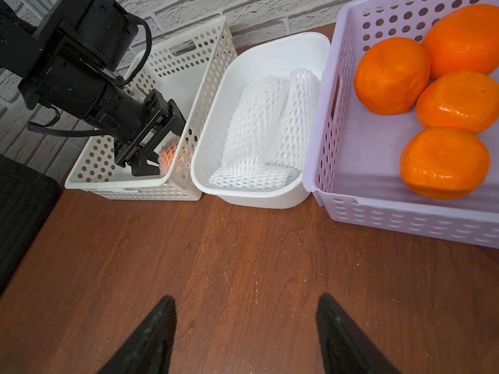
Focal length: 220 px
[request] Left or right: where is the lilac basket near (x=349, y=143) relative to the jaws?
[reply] I'm going with right.
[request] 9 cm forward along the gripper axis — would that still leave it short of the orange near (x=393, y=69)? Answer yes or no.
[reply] yes
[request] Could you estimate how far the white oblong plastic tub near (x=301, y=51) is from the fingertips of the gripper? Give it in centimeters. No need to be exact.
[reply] Around 34 cm to the white oblong plastic tub near (x=301, y=51).
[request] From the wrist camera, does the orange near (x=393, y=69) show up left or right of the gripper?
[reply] Right.
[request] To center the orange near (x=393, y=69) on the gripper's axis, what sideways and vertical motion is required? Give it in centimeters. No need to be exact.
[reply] The alignment correction needed for the orange near (x=393, y=69) in the end effector's frame is 15 cm right and 8 cm up.
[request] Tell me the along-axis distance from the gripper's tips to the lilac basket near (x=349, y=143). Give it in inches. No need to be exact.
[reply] 8 in from the fingertips.
